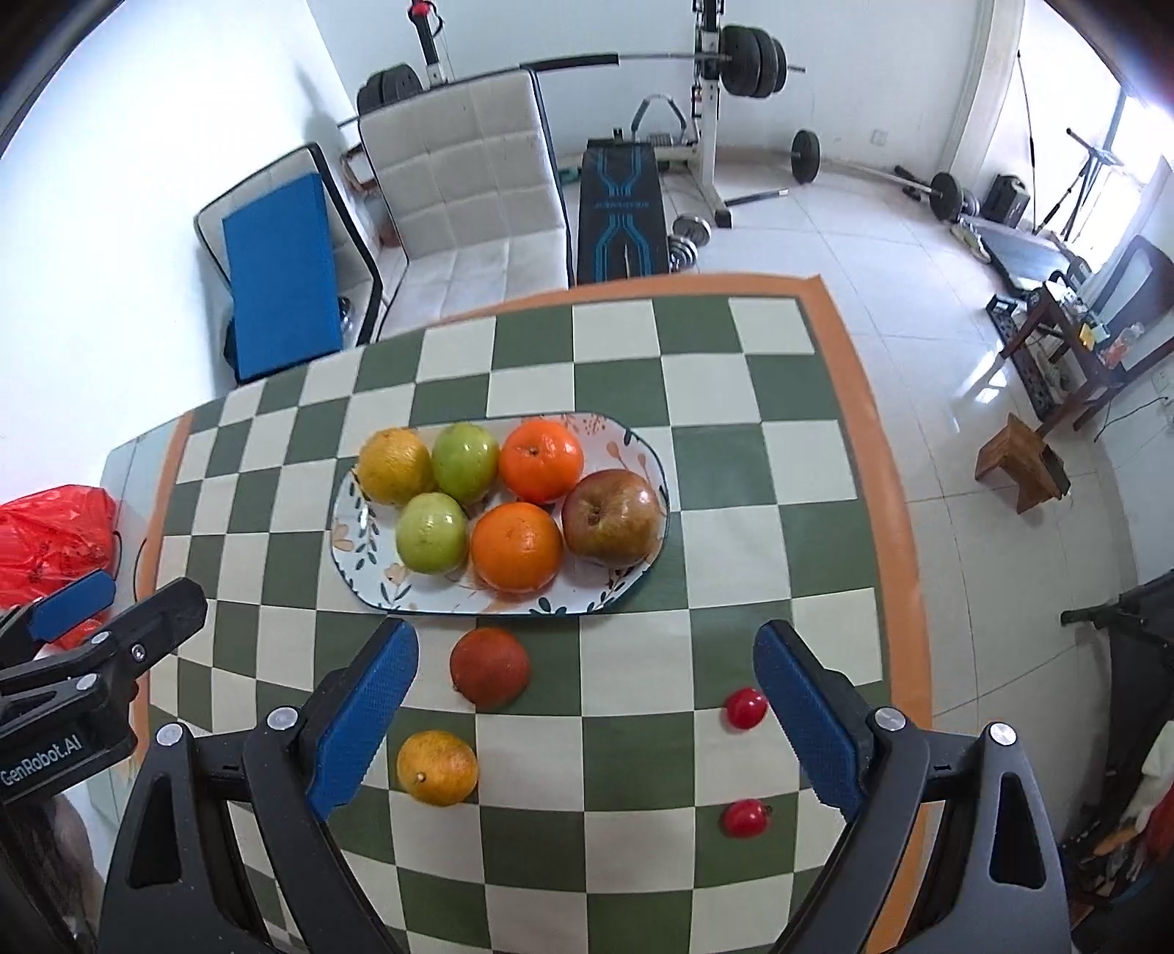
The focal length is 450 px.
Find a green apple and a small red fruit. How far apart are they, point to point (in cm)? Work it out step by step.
Green apple: pixel (434, 528), depth ~ 30.1 cm
Small red fruit: pixel (748, 816), depth ~ 24.2 cm
Gap across the image ~ 29.6 cm
Depth gap = 30.1 - 24.2 = 5.9 cm
Total distance = sqrt(gap across the image**2 + depth gap**2) = sqrt(29.6**2 + 5.9**2) = 30.2 cm
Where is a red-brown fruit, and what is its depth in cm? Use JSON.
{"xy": [486, 660], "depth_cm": 27.5}
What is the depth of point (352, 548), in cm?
34.7
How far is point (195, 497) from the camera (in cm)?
42.1
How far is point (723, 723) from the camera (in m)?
0.29
